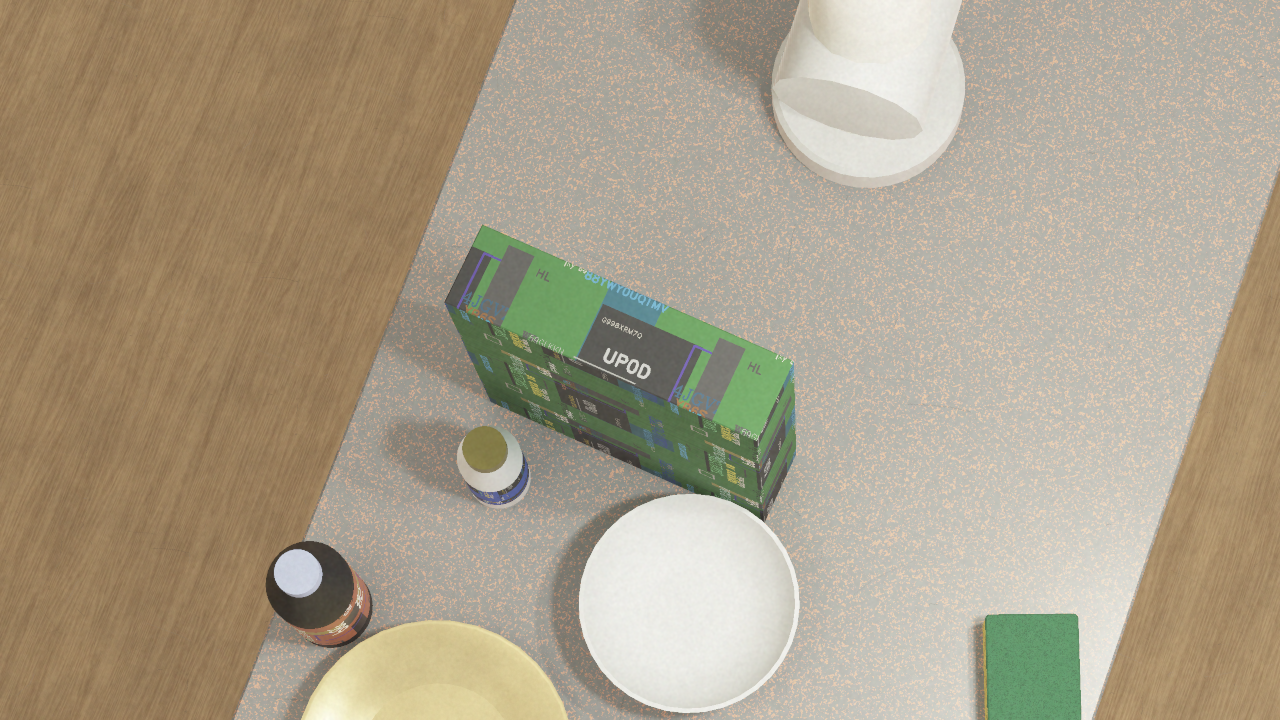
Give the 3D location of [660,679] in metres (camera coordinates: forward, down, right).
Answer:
(2.191, 0.221, 0.014)

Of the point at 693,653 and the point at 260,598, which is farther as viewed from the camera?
the point at 260,598

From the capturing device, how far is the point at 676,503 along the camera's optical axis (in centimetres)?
219.2

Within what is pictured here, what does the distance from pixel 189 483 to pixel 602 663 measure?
3.736ft

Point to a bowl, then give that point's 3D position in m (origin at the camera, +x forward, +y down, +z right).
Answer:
(689, 603), at (2.213, 0.170, 0.035)

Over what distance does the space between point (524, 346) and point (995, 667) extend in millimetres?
419

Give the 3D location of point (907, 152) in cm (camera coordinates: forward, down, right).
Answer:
(224.6, -14.7, 19.0)

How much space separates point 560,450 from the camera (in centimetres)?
224.7

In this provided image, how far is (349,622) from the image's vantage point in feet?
7.11

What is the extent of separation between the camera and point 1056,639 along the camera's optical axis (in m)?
2.16

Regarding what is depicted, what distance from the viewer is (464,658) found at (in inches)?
86.78

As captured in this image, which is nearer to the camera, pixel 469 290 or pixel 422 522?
pixel 469 290

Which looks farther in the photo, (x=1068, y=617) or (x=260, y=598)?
(x=260, y=598)

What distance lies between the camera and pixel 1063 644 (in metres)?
2.16

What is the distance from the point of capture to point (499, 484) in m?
2.16

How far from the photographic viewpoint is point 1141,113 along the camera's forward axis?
227.9 cm

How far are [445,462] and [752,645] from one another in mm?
255

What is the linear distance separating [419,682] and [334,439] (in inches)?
40.54
